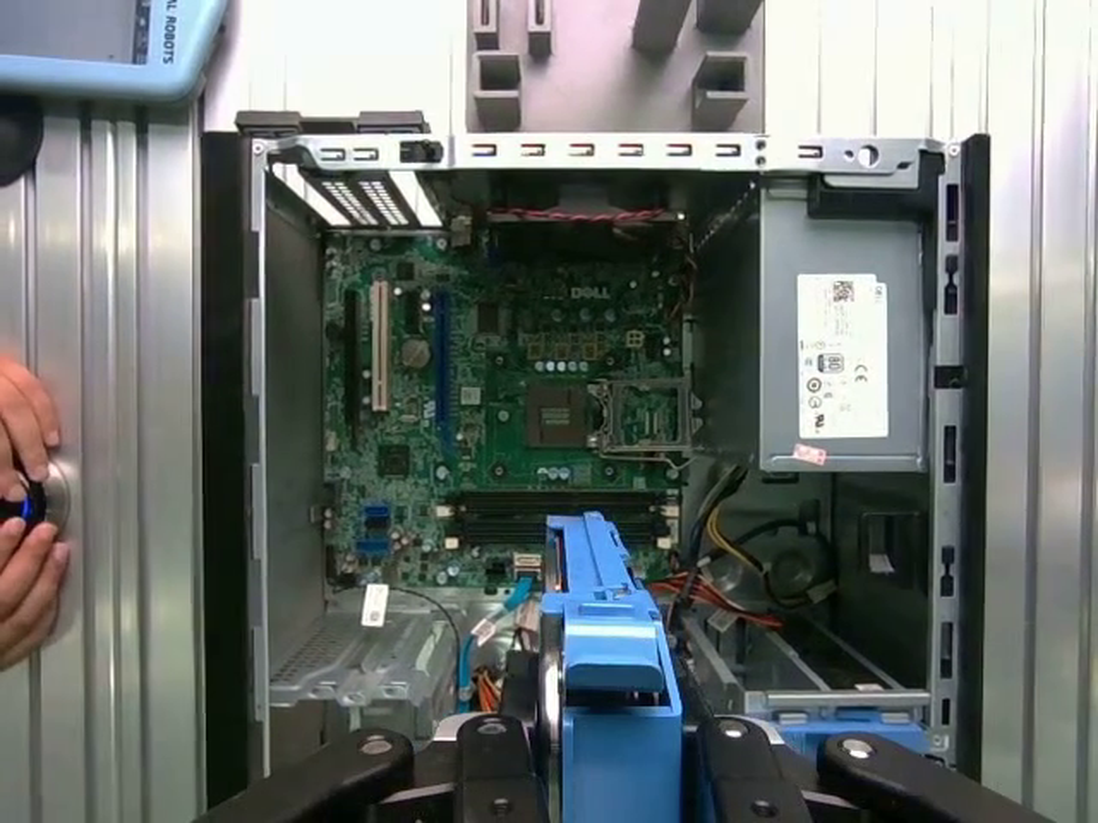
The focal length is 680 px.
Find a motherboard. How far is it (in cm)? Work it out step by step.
Position in the image: (505, 393)
Opposite edges: (325, 410), (692, 410)
Size in pixels = 692 - 325 = 367 px
Real size ≈ 24.5 cm
Depth = focal length * real size / size in pixels = 680 * 24.5 / 367 = 45.4 cm
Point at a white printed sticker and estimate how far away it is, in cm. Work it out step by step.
Position in the image: (841, 307)
Opposite edges: (843, 275), (843, 438)
Size in pixels = 438 - 275 = 163 px
Real size ≈ 7.7 cm
Depth = focal length * real size / size in pixels = 680 * 7.7 / 163 = 32.1 cm
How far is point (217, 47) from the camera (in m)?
0.47
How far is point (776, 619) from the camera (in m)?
0.42
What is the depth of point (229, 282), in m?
0.30
